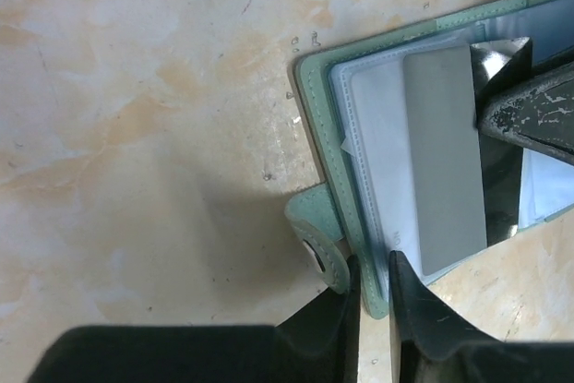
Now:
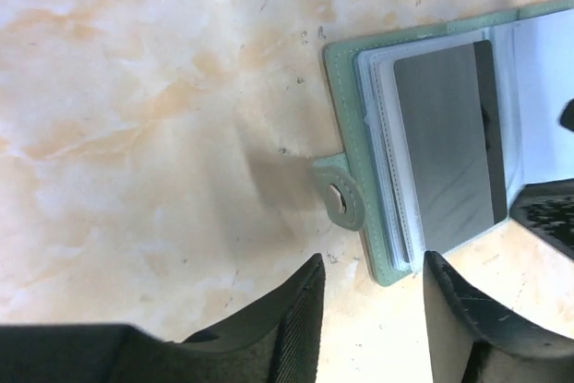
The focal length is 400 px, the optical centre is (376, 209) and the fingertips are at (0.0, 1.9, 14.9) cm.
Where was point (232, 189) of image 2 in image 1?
[207, 224]
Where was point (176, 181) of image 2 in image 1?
[140, 217]
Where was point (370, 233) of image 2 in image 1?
[362, 268]
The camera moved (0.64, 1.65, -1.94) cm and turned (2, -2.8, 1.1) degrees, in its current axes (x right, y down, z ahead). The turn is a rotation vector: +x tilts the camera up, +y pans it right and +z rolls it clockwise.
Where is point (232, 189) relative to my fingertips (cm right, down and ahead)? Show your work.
Match in image 1: (207, 224)
Lens distortion: small
With the camera's turn undone = (207, 224) rotated by (-2, 2.8, -1.1) degrees = (230, 241)
Parallax in y = 241 - 189 = 52 px
Pixels from centre = 241 - 209 = 32 px
Depth = (focal length * move down - pixels from centre * move ahead) / parallax = (400 * 1.65 - 32 * (-1.94)) / 52 = (660 - (-62.08)) / 52 = 722.08 / 52 = 13.9 cm
Right of the camera = (x - centre x) * depth / focal length = (232 - 376) * 13.9 / 400 = -5.0 cm
Down from the camera = (y - centre y) * depth / focal length = (189 - 209) * 13.9 / 400 = -0.7 cm
Offset = (right, down, depth) - fingertips = (-5.0, -0.7, 13.9) - (0.0, 1.9, 14.9) = (-5.0, -2.6, -1.0) cm
Would the fingertips close on that exact spot? no
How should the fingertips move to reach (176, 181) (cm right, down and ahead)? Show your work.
Match in image 1: (140, 217)
Lens distortion: small
With the camera's turn undone = (140, 217) rotated by (-2, 2.8, -1.1) degrees = (166, 235)
Parallax in y = 235 - 181 = 54 px
Pixels from centre = 235 - 209 = 26 px
Depth = (focal length * move down - pixels from centre * move ahead) / parallax = (400 * 1.65 - 26 * (-1.94)) / 54 = (660 - (-50.44)) / 54 = 710.44 / 54 = 13.2 cm
Right of the camera = (x - centre x) * depth / focal length = (176 - 376) * 13.2 / 400 = -6.6 cm
Down from the camera = (y - centre y) * depth / focal length = (181 - 209) * 13.2 / 400 = -0.9 cm
Offset = (right, down, depth) - fingertips = (-6.6, -0.9, 13.2) - (0.0, 1.9, 14.9) = (-6.6, -2.8, -1.7) cm
Would the fingertips close on that exact spot? no
